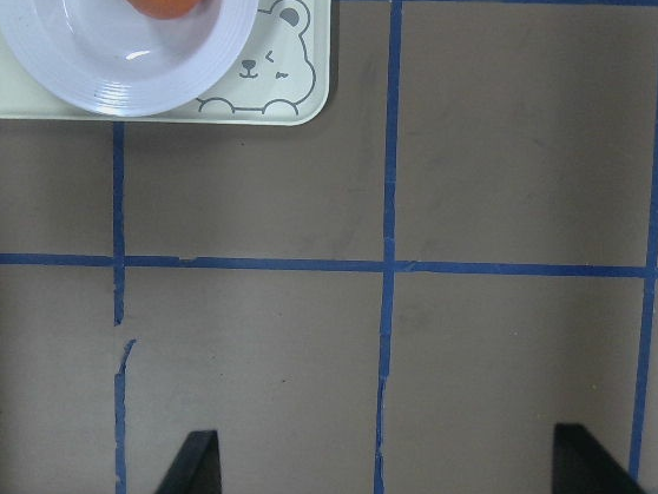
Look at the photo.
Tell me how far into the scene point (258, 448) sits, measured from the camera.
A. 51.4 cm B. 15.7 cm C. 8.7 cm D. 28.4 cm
A

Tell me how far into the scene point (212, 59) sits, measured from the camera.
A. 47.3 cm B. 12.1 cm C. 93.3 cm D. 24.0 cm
A

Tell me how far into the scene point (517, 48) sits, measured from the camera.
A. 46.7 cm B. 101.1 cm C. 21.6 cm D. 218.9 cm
A

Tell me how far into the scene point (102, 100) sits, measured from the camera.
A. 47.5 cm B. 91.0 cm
A

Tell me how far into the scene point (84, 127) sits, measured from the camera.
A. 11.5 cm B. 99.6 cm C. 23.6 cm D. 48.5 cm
D

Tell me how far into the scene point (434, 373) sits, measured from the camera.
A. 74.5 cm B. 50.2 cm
B

